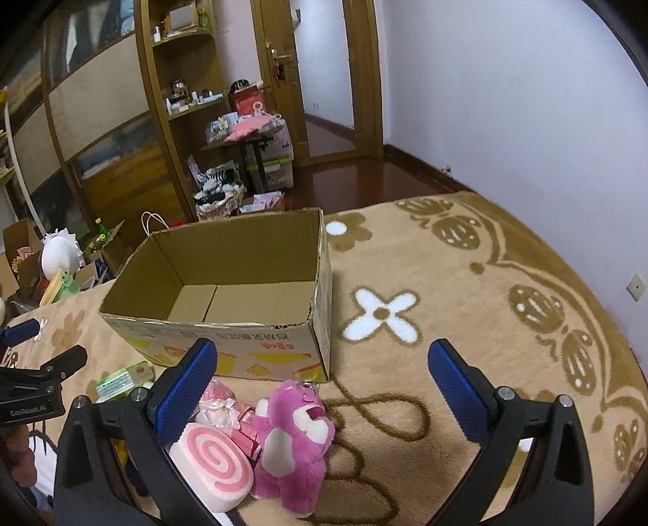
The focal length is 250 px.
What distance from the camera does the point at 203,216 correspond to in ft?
3.783

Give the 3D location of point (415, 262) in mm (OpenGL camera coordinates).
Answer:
(128, 9, -331)

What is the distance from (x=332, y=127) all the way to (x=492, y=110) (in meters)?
1.261

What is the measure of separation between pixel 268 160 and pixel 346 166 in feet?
2.409

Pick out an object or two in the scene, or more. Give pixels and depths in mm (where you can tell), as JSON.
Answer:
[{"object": "pink bear plush", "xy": [298, 441], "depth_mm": 154}, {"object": "pink swirl cushion", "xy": [213, 471]}]

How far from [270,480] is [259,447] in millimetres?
37

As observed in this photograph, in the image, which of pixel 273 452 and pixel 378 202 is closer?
pixel 273 452

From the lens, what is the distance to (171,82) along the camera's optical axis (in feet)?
2.912

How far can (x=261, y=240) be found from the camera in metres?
0.286

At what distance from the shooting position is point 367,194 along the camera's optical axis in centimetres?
149.9

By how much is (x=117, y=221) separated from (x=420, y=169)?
2.103m

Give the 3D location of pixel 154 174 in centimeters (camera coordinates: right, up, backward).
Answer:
(-94.2, 52.3, -108.6)

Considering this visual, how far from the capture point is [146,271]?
27.5cm

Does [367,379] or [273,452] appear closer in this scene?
[273,452]

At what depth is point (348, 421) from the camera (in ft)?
0.650

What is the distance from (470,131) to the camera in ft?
3.504

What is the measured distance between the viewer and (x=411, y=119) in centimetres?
152.4

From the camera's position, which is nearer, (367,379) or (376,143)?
(367,379)
